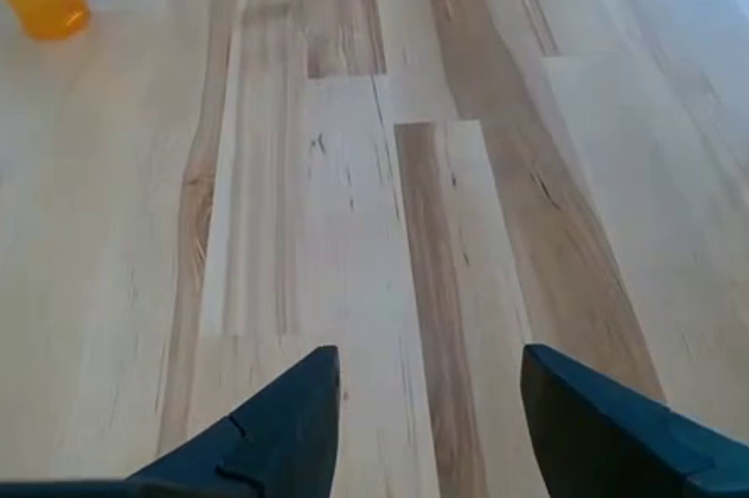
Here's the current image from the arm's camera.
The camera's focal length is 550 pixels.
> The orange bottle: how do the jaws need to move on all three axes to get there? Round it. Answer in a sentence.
Reaching the orange bottle means the fingers travel 20 centimeters to the left, 9 centimeters up and 24 centimeters forward.
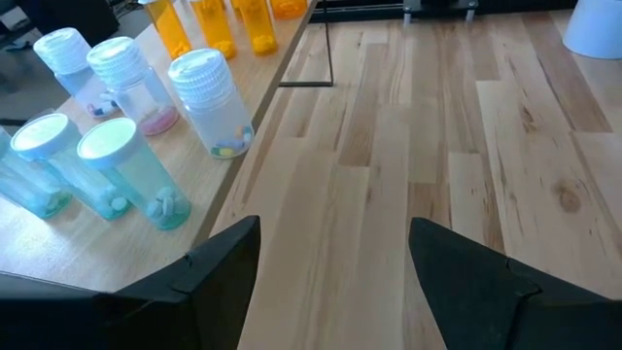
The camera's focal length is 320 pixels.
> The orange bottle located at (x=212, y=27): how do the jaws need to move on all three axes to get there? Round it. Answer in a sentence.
Reaching the orange bottle located at (x=212, y=27) means the fingers travel 10 centimeters to the left, 9 centimeters up and 20 centimeters forward.
